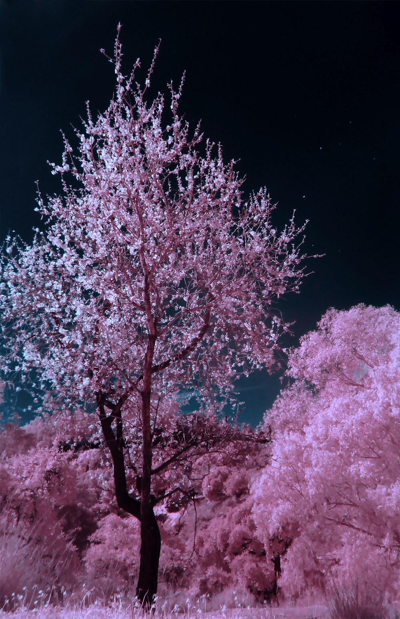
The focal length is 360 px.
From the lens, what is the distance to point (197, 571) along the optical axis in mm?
22875

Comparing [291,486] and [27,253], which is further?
[291,486]

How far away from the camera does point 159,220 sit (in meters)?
8.12

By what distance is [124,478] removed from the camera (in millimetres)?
8727

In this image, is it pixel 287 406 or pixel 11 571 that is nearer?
pixel 11 571

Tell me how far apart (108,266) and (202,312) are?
288 cm

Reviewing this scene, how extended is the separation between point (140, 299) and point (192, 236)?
2000mm

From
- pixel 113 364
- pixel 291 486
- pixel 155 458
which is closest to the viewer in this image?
pixel 113 364

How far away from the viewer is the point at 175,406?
11133mm

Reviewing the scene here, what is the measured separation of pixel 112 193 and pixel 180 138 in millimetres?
2023

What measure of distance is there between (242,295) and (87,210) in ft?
14.1

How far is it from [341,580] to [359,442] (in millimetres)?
5200

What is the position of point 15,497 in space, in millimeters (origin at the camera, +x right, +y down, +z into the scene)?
(-9360, 9512, 18031)

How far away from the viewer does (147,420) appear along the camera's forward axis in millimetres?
7566

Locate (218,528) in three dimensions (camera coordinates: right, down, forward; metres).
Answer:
(1.17, 13.72, 22.30)

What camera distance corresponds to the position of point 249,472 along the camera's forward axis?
76.4ft

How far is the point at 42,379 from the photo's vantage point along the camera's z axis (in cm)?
810

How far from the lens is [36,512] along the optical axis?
1844 centimetres

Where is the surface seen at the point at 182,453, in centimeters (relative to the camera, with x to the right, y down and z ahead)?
(-46, 378, 936)

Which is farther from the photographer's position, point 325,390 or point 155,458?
point 325,390

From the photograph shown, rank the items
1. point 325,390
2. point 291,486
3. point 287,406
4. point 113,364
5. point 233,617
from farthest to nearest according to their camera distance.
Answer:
point 287,406 > point 325,390 > point 291,486 > point 113,364 > point 233,617

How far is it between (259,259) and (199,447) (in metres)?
5.37

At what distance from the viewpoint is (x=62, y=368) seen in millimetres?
7977
